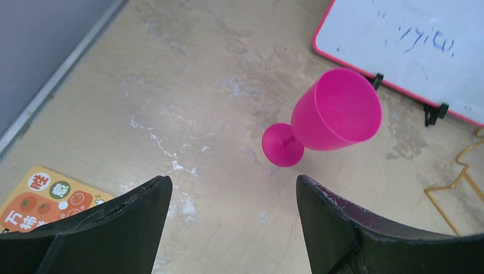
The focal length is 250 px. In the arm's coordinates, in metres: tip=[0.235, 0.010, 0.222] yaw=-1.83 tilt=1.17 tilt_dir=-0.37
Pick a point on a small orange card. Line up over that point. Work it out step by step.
Small orange card: at (45, 197)
Spot straight below the gripper: (199, 203)
Gap right in the image ≈ -0.184 m
Gap up in the image ≈ 0.002 m
Image right, in the arm's axes = (cos(yaw), sin(yaw)) = (cos(-1.83), sin(-1.83)) = (-0.256, -0.967)
Image up, in the arm's axes = (-sin(yaw), cos(yaw)) = (0.967, -0.256)
Move = gap right * image right + gap up * image up = -0.184 * (-0.256, -0.967) + 0.002 * (0.967, -0.256) = (0.049, 0.177) m
Goal = tip + move = (0.235, 0.010) + (0.049, 0.177) = (0.284, 0.187) m
Length of the move = sqrt(0.049^2 + 0.177^2) = 0.184 m
Lined up before moving (within 0.02 m)? 0.184 >= 0.02, so no
